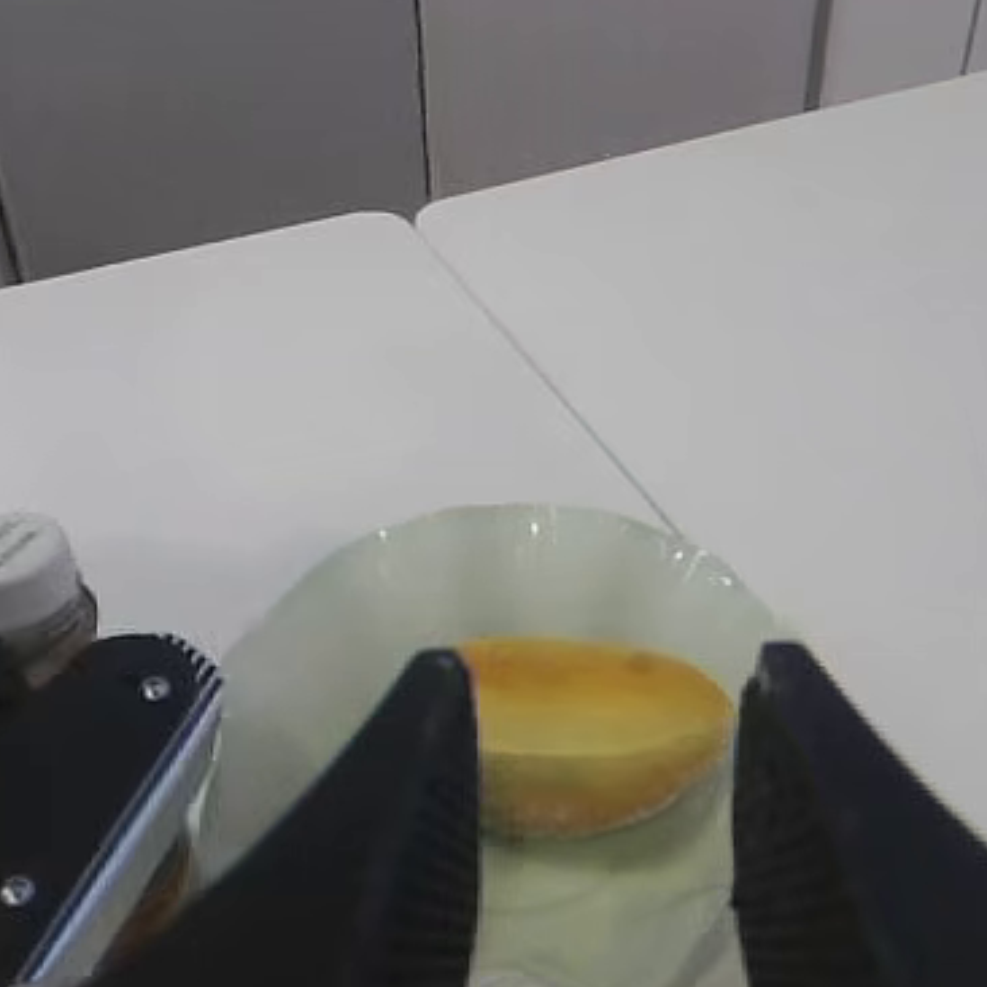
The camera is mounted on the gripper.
(1) Am I, at my fingertips, closer than 16 centimetres to the bread located at (570, 737)?
A) Yes
B) No
Solution: B
(2) If the end effector wanted to touch the plate located at (327, 705), how should it shift along each of its own axes?
A) left: 10.0 centimetres, then down: 24.0 centimetres, then forward: 31.7 centimetres
B) left: 10.0 centimetres, then up: 24.0 centimetres, then forward: 31.7 centimetres
C) right: 10.0 centimetres, then up: 24.0 centimetres, then forward: 31.7 centimetres
D) right: 10.0 centimetres, then down: 24.0 centimetres, then forward: 31.7 centimetres
Solution: A
